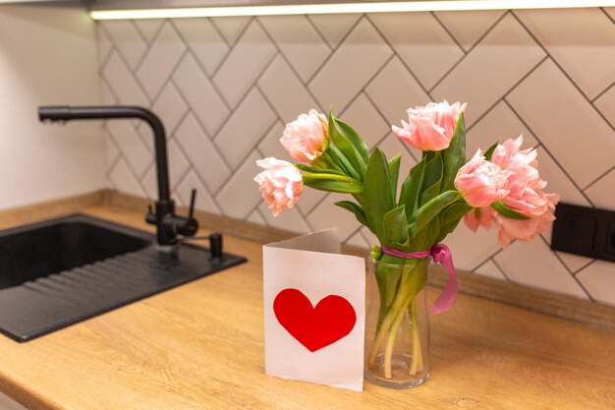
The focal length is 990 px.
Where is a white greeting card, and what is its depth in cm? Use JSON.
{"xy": [314, 312], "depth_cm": 145.1}
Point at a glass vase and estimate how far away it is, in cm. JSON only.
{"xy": [397, 322], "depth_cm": 146.4}
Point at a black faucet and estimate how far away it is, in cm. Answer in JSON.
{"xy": [162, 168], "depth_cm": 207.4}
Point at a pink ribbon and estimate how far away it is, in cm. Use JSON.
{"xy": [445, 263], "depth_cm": 145.9}
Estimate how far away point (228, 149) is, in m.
2.172
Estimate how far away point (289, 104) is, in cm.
202.4
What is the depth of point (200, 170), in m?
2.249
